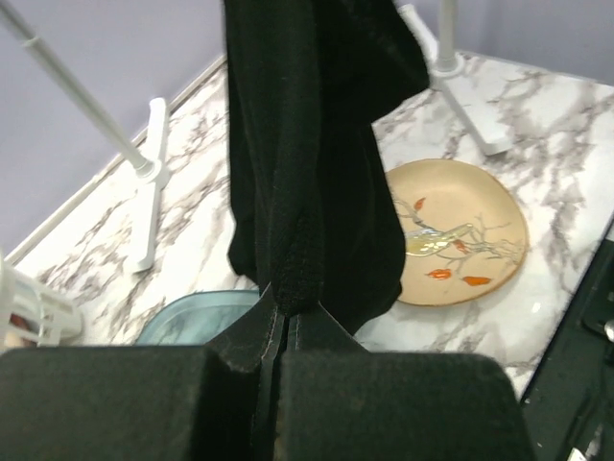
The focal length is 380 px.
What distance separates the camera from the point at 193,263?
536mm

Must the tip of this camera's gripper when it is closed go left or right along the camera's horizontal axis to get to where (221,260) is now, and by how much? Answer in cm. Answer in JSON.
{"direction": "left", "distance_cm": 11.8}

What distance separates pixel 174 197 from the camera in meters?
0.610

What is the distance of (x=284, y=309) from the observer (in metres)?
0.103

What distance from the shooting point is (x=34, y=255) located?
622 mm

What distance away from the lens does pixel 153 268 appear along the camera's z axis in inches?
21.59

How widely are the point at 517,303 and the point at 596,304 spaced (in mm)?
73

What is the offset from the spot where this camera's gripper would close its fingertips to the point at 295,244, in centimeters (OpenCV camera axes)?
(0.3, -1.6, -4.2)

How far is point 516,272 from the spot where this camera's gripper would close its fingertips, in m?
0.342

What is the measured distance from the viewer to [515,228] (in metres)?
0.428

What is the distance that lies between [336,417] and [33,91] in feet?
2.385

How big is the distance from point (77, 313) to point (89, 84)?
38.3 cm

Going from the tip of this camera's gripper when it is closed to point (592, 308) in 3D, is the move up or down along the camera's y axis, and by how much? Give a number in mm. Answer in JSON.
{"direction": "down", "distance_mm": 57}

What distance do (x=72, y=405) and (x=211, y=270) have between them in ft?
1.662

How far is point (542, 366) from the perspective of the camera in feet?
1.225

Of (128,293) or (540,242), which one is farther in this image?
(128,293)

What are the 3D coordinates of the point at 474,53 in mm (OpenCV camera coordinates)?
(299, -329, 674)

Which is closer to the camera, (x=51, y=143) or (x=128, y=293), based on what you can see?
(x=128, y=293)

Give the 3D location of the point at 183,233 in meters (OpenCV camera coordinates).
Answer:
(-0.190, -0.002, 0.567)

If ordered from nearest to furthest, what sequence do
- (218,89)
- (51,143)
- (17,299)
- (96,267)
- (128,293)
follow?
(17,299)
(128,293)
(96,267)
(51,143)
(218,89)

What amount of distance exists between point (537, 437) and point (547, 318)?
0.387 ft

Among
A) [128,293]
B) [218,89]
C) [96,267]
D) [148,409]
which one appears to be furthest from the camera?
[218,89]

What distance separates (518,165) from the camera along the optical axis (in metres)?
0.492

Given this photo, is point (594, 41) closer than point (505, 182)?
No

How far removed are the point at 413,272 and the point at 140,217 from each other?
41.1 centimetres

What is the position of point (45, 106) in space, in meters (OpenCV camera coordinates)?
(-0.420, -0.205, 0.591)

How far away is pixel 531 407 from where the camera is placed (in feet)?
1.173
